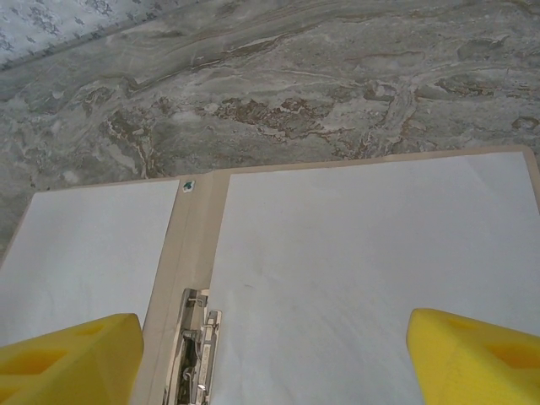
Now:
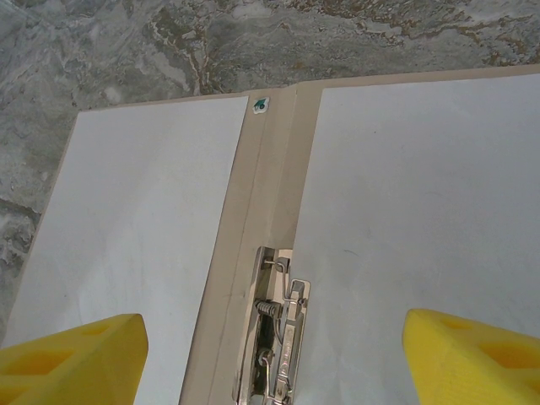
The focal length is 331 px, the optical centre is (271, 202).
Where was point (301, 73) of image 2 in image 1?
[221, 161]
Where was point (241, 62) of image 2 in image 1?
[178, 152]
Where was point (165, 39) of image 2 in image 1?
[119, 134]
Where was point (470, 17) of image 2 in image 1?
[323, 127]
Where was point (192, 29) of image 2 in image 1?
[141, 128]
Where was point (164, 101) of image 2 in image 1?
[116, 182]
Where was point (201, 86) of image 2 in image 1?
[147, 170]
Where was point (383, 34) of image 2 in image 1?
[274, 135]
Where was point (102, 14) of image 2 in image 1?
[63, 113]
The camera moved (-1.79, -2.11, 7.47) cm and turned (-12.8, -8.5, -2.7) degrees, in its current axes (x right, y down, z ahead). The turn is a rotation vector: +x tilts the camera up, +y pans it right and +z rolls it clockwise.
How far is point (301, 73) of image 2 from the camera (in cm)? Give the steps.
In image 1: (221, 161)
Lens distortion: small
Without the rotation = (221, 161) rotated by (12.8, 8.5, 2.7) degrees = (273, 82)
Shift in x = 273 − 301 = -28 px
Pixels from centre = 273 − 271 = 2 px
Depth = (focal length × move right − pixels from centre × move ahead) ÷ shift = (331 × (-1.79) − 2 × 7.47) ÷ (-28) = (-592.49 − 14.94) ÷ (-28) = -607.43 ÷ (-28) = 21.7 cm
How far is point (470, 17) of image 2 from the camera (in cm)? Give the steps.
In image 1: (323, 127)
Lens distortion: small
Without the rotation = (323, 127) rotated by (12.8, 8.5, 2.7) degrees = (388, 43)
Shift in x = 388 − 470 = -82 px
Pixels from centre = 388 − 271 = 117 px
Depth = (focal length × move right − pixels from centre × move ahead) ÷ shift = (331 × (-1.79) − 117 × 7.47) ÷ (-82) = (-592.49 − 873.99) ÷ (-82) = -1466.48 ÷ (-82) = 17.9 cm
